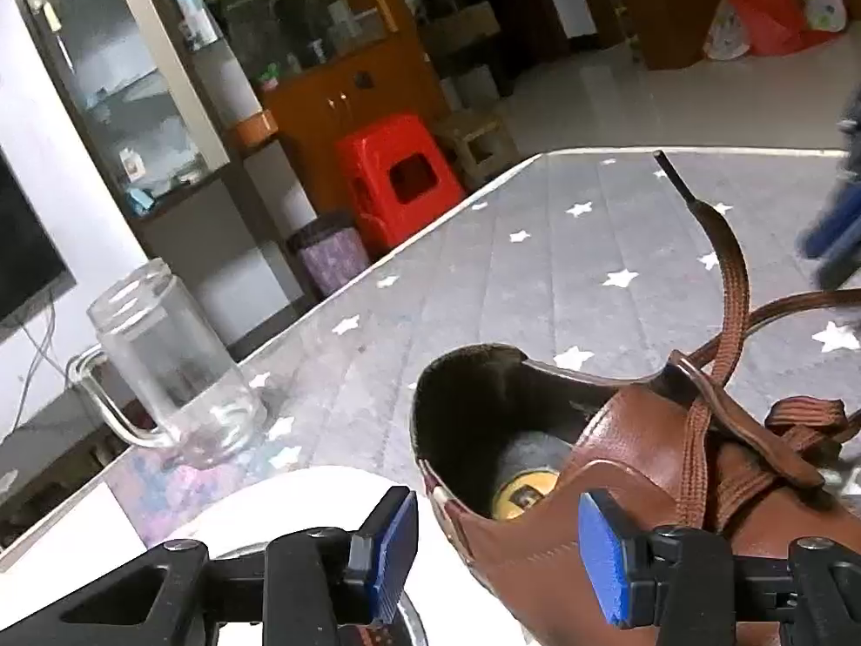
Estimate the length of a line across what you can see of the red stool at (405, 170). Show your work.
Actual size ≈ 34.4 cm
Endpoints: (353, 201), (439, 151)
Apparent size = √((439 − 353)² + (201 − 151)²) = 99 px
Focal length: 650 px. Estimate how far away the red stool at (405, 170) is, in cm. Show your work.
Distance from the camera = focal length × actual size / apparent size = 650 × 34.4 / 99 = 225.9 cm
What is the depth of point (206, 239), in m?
1.914
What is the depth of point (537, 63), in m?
4.103
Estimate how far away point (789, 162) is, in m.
0.445
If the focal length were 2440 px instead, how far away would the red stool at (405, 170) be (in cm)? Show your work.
Distance from the camera = focal length × actual size / apparent size = 2440 × 34.4 / 99 = 847.8 cm
